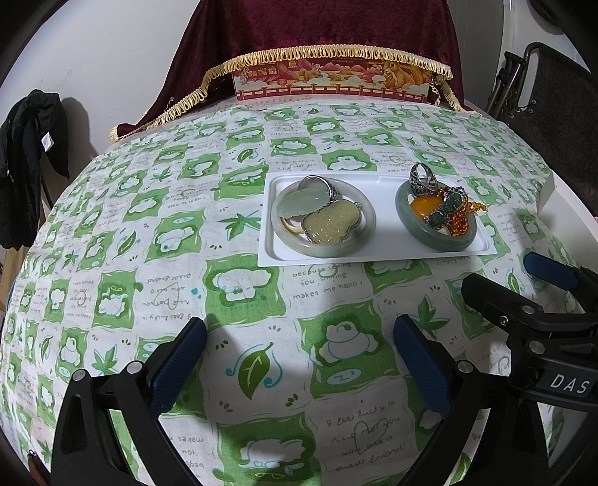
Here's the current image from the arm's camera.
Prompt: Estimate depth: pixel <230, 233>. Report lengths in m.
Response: Pixel <230, 233> is at a depth of 0.146 m.

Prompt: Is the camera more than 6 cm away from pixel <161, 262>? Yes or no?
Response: Yes

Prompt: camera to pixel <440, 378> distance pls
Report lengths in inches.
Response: The range from the camera to pixel <440, 378> is 2.4 in.

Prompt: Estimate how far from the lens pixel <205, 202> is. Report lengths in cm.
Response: Pixel <205, 202> sits 16.5 cm from the camera.

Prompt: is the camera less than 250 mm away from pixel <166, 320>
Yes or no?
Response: Yes

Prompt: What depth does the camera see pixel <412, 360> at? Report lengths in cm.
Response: From the lens, pixel <412, 360> is about 8.4 cm away.

